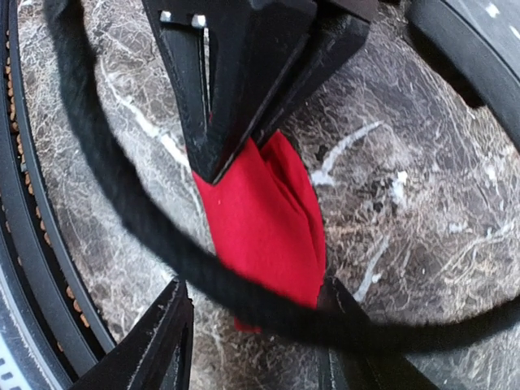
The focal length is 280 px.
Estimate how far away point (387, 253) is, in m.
0.129
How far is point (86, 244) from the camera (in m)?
0.127
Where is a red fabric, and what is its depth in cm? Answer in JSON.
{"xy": [262, 207], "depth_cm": 9.7}
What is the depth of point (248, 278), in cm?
10.0
